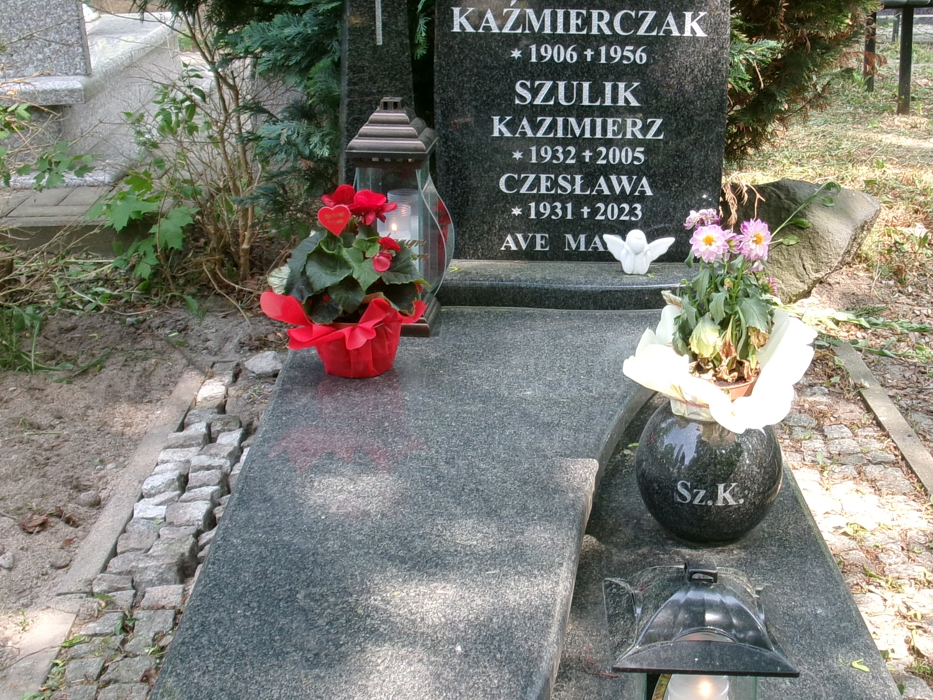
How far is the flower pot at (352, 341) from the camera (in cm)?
253.8
